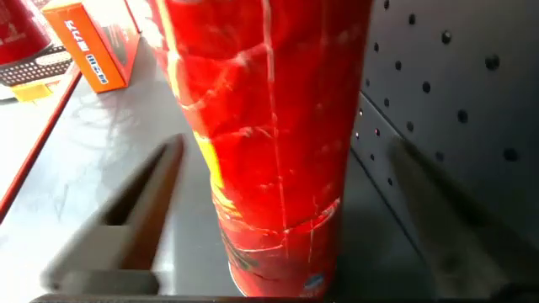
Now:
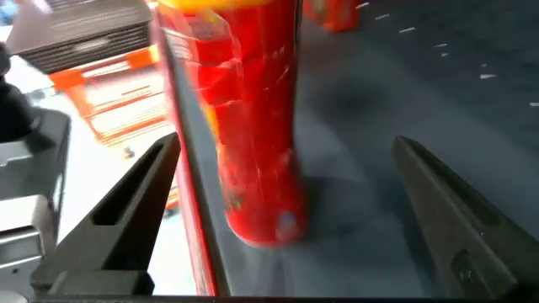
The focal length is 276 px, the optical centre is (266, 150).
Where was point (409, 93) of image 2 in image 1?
hidden
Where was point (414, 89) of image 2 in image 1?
hidden
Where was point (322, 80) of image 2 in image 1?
hidden
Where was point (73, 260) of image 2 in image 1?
on the gripper
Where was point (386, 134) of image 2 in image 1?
hidden
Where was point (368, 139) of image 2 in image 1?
hidden
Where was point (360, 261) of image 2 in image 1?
out of view
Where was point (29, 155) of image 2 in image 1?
out of view
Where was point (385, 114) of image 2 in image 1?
hidden
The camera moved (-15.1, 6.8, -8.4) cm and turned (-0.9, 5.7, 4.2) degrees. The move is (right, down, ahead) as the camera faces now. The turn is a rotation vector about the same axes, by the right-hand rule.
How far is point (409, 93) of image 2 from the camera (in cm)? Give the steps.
In image 1: hidden, so can't triangulate
Depth by eye ≈ 33.8 cm
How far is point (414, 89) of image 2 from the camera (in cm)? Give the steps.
In image 1: hidden, so can't triangulate
Depth by eye ≈ 34.0 cm
